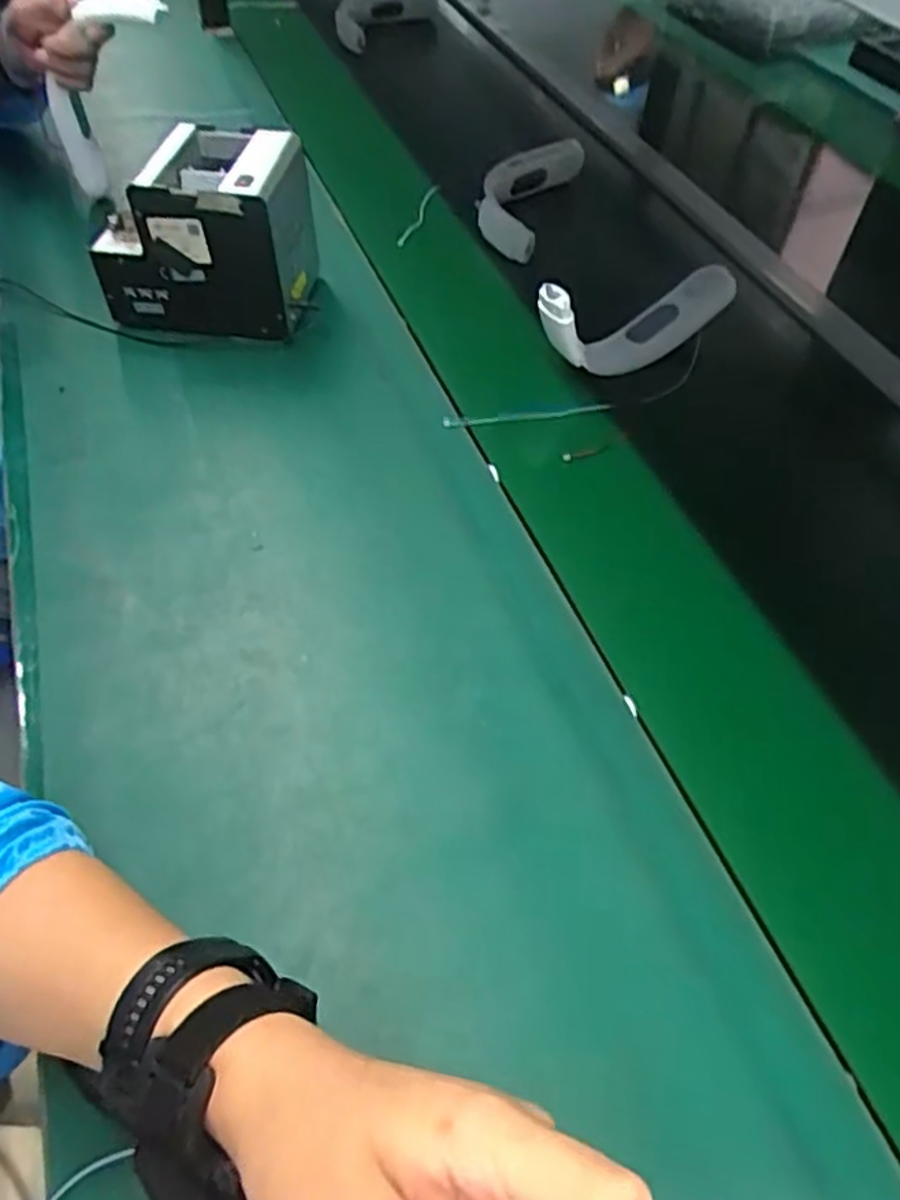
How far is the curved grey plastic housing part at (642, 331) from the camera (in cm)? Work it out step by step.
Edge pixels: (538, 313), (737, 291)
Actual size ~ 19.0 cm
Size in the image = sqrt((737 - 538)**2 + (313 - 291)**2) = 200 px
Focal length ~ 800 px
Distance from the camera = focal length * actual size / size in the image = 800 * 19.0 / 200 = 76.0 cm
